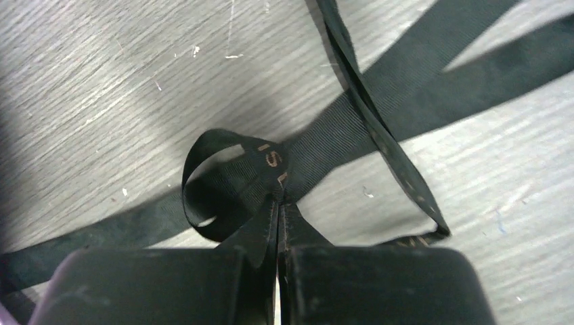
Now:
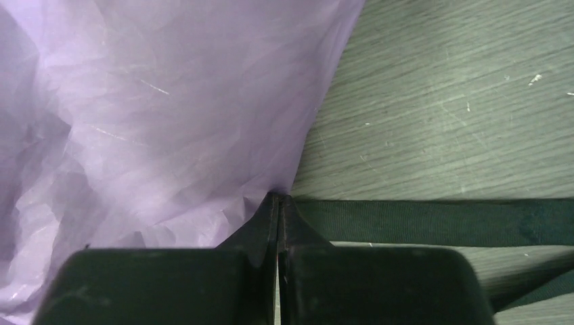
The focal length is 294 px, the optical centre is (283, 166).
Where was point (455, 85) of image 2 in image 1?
[139, 70]
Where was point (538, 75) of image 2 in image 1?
[196, 47]
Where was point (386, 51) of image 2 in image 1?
[71, 54]
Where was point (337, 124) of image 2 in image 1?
[64, 127]
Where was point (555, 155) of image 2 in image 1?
[244, 112]
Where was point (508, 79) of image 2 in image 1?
[175, 55]
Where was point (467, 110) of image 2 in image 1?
[158, 89]
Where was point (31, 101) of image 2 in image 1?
out of view
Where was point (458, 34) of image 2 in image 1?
[120, 27]
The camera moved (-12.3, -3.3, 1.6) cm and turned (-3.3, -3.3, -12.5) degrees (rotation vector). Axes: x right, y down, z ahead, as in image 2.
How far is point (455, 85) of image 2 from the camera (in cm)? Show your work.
In image 1: (139, 70)
Lens distortion: small
Without the rotation = (139, 70) rotated by (3.3, 3.3, 12.5) degrees = (182, 26)
Shift in x = 182 − 455 = -273 px
Pixels from centre = 182 − 283 = -101 px
Depth = (focal length × move right − pixels from centre × move ahead) ÷ shift = (294 × (-12.3) − (-101) × 1.6) ÷ (-273) = (-3616.2 − (-161.6)) ÷ (-273) = -3454.6 ÷ (-273) = 12.7 cm
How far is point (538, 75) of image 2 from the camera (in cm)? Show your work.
In image 1: (196, 47)
Lens distortion: small
Without the rotation = (196, 47) rotated by (3.3, 3.3, 12.5) degrees = (242, 14)
Shift in x = 242 − 538 = -296 px
Pixels from centre = 242 − 283 = -41 px
Depth = (focal length × move right − pixels from centre × move ahead) ÷ shift = (294 × (-12.3) − (-41) × 1.6) ÷ (-296) = (-3616.2 − (-65.6)) ÷ (-296) = -3550.6 ÷ (-296) = 12.0 cm
